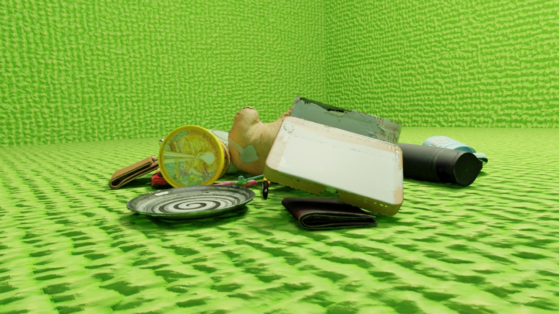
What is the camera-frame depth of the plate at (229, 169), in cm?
93.0
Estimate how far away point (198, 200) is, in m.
0.560
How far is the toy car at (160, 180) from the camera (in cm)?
79.7
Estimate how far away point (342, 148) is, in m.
0.535
